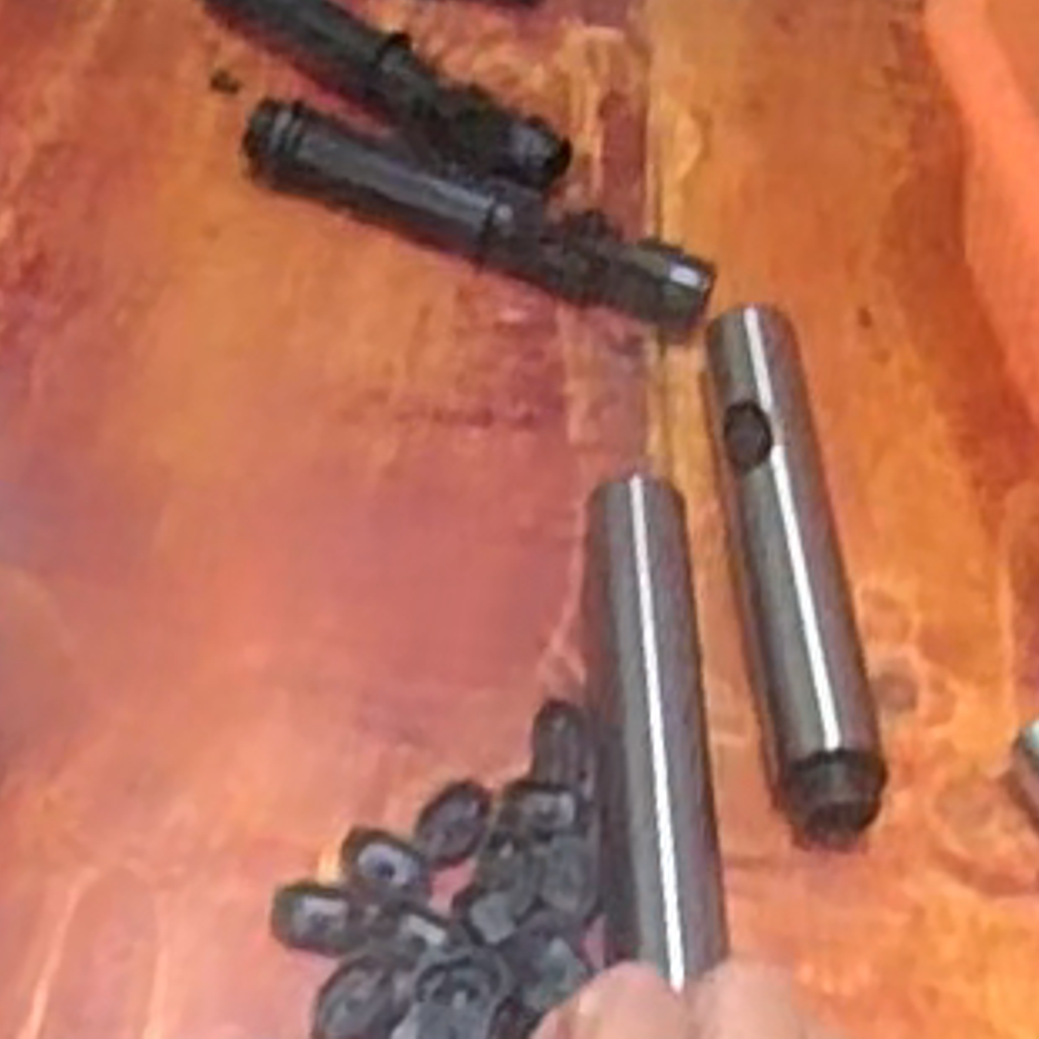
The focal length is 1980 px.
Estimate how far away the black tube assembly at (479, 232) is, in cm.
58.0
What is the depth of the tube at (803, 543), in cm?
51.0
